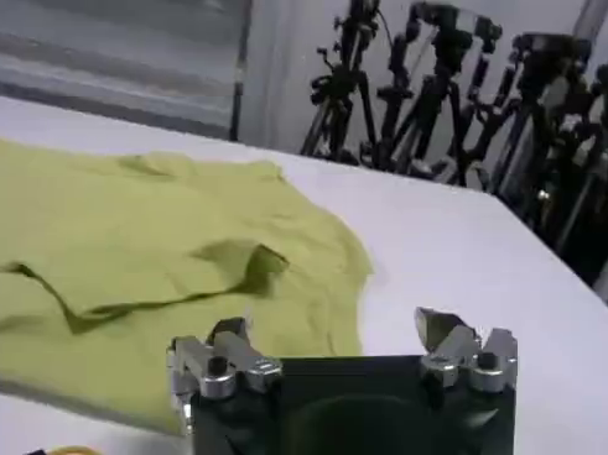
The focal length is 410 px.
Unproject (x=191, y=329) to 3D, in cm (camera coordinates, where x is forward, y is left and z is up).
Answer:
(24.7, 6.7, -6.1)

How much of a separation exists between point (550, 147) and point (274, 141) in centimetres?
91.9

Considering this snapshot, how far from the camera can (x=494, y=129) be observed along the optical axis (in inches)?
48.60

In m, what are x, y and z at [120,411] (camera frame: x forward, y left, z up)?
(0.189, 0.083, -0.084)

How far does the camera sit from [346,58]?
1103mm

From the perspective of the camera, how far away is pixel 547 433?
219 mm

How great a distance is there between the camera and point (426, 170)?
1.251m

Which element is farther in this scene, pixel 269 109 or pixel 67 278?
pixel 269 109

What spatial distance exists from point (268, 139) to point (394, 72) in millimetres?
598

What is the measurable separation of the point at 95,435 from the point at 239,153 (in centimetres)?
43.4

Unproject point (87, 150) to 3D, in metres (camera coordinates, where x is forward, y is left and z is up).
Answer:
(0.476, 0.243, 0.087)

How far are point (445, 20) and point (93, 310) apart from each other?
3.618 feet

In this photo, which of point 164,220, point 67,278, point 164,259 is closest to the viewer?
point 67,278

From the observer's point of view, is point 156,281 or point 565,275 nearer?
point 156,281

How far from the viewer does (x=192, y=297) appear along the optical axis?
276 mm

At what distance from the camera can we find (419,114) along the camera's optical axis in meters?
1.142

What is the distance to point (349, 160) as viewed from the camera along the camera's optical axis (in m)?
1.129

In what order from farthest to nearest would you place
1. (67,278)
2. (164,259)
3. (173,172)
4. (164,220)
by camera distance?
(173,172)
(164,220)
(164,259)
(67,278)

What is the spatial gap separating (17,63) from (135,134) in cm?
75.9

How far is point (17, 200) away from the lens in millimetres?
348

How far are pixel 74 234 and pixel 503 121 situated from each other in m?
1.219

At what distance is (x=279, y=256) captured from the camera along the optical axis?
29.9cm
